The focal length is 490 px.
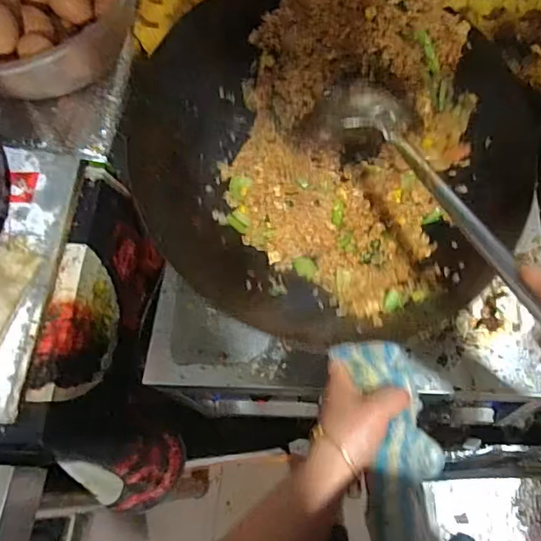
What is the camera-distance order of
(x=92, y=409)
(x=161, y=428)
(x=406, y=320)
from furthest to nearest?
1. (x=161, y=428)
2. (x=92, y=409)
3. (x=406, y=320)

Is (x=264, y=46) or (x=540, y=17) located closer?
(x=264, y=46)

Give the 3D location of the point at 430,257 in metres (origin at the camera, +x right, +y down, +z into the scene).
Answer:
(0.174, -0.013, 0.512)

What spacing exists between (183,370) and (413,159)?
36.7 centimetres

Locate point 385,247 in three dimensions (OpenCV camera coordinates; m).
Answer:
(0.128, -0.024, 0.526)

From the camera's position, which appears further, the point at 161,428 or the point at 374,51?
the point at 161,428

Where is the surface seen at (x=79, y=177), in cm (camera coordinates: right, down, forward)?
(-22.9, -11.3, 66.1)

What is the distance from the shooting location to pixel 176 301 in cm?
62.2

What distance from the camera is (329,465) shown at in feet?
1.141

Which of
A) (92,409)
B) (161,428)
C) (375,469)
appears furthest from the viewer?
(161,428)

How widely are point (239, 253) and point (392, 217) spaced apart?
17.5cm

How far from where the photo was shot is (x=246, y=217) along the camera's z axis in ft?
1.742

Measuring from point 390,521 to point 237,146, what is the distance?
40.5cm

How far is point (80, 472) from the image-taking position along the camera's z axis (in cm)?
62.2

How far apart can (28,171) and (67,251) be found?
0.123 meters

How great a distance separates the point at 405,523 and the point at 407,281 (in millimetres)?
238

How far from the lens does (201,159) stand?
0.542 meters

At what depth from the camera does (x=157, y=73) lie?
503mm

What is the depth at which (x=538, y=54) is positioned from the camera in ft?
2.155

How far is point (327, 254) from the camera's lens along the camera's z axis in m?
0.528

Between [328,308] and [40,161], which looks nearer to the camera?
[328,308]

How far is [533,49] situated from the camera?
0.657m

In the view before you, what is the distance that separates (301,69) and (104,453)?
1.680 ft
